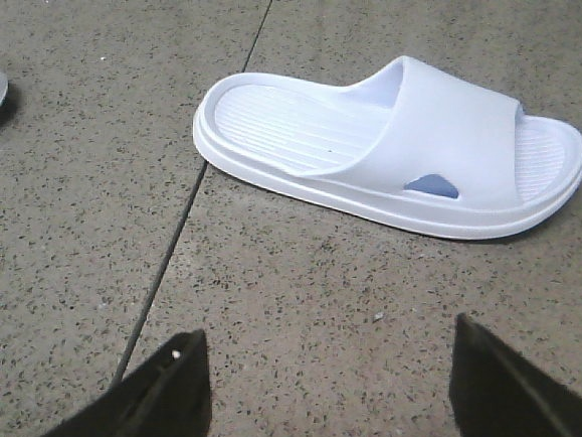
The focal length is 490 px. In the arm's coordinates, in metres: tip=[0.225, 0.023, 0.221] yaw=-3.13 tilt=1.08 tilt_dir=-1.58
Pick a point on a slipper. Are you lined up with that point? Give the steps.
Slipper: at (412, 148)
Going straight down, the gripper lands: below the picture
Error right in the picture ≈ 0.050 m
Error up in the picture ≈ 0.159 m
Picture right, in the arm's axes = (cos(yaw), sin(yaw)) = (cos(-3.13), sin(-3.13)) = (-1.000, -0.012)
Picture up, in the arm's axes = (-sin(yaw), cos(yaw)) = (0.012, -1.000)
Move = error right × picture right + error up × picture up = 0.050 × (-1.000, -0.012) + 0.159 × (0.012, -1.000) = (-0.048, -0.160) m
New position = tip + move = (0.225, 0.023) + (-0.048, -0.160) = (0.177, -0.137) m
Length of the move = √((-0.048)² + (-0.160)²) = 0.167 m
Lined up (within 0.02 m)? 0.167 ≥ 0.02, so no
